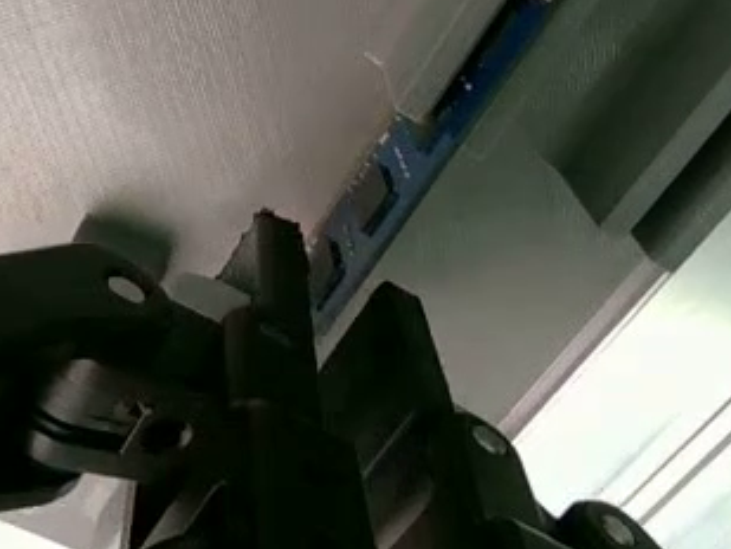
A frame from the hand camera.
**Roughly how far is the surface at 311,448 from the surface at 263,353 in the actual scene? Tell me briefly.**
Estimated: 21 mm.

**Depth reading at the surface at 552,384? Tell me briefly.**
Around 192 mm.

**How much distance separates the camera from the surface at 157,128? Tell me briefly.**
Maybe 157 mm.

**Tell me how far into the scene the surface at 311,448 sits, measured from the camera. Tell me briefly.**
Estimated at 98 mm.

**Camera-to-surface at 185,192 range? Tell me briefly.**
Maybe 163 mm.

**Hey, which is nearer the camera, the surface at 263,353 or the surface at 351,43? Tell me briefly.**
the surface at 263,353

